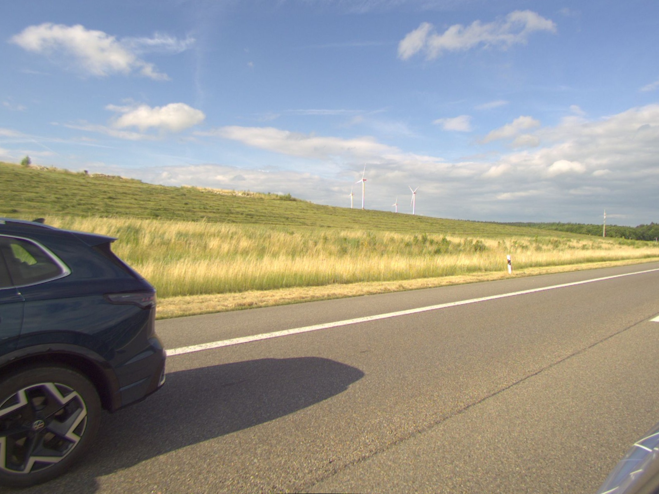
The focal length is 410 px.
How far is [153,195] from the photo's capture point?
5300 centimetres

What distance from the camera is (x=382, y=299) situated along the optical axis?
11.1 m

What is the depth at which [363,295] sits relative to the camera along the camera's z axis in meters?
12.1

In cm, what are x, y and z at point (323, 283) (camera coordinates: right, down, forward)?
(-22, 135, 1555)

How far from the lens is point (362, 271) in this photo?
18.1 metres

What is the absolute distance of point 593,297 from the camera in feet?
38.0

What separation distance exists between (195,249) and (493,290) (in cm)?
1832

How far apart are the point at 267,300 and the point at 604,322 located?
24.5 feet

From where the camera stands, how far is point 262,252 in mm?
26030

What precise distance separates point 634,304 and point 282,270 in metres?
10.6

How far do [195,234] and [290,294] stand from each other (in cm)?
1942

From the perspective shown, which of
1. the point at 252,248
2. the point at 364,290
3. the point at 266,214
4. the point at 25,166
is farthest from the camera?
the point at 25,166

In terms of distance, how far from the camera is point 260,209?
56900mm

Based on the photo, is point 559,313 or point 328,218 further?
point 328,218

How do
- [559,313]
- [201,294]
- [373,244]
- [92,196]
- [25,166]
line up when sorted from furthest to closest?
[25,166]
[92,196]
[373,244]
[201,294]
[559,313]

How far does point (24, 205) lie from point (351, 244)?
2707 cm

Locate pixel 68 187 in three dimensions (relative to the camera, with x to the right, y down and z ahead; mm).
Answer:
(-30360, -6645, 46644)

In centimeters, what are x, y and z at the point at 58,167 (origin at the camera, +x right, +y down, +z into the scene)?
(-4638, -1305, 6849)

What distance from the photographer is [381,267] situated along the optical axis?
18881 mm

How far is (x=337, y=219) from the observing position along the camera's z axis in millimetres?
61343

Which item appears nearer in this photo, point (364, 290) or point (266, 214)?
point (364, 290)

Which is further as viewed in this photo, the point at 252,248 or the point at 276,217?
the point at 276,217

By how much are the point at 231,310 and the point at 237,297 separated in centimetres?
188
